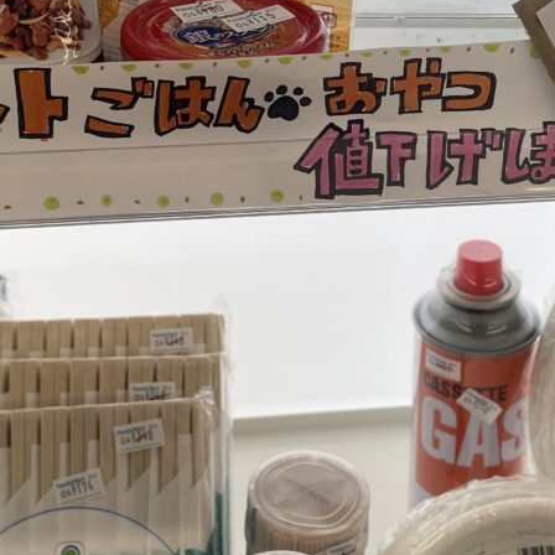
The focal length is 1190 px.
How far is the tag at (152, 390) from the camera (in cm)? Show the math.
Endpoints: (128, 392), (177, 390)
Actual size: about 2.3 cm
Apparent size = sqrt((177 - 128)^2 + (392 - 390)^2) = 49 px
Depth = focal length * actual size / apparent size = 1190 * 2.3 / 49 = 55.9 cm
